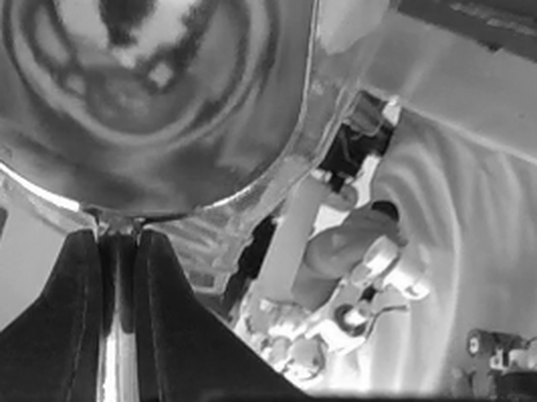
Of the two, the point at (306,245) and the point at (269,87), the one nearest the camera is the point at (269,87).
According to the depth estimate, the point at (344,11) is 0.169 m from the camera.
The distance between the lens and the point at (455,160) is 1.084 m.
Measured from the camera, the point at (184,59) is 0.114 m away.
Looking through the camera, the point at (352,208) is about 1.164 m away.
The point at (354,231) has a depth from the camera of 1.115 m.
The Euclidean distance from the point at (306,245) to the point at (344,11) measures 1.006 m.
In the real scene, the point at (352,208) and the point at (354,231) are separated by 0.057 m, point to point.
